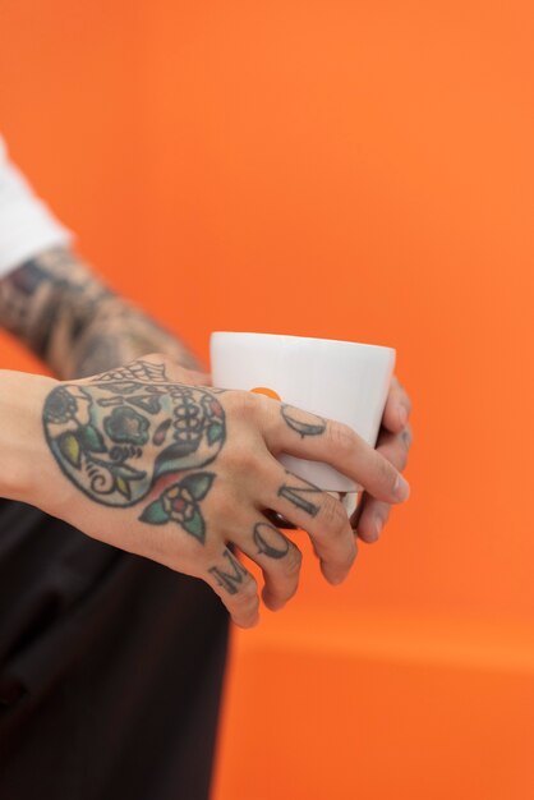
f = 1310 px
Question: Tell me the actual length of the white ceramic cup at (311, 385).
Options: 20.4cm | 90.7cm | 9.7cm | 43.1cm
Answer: 9.7cm

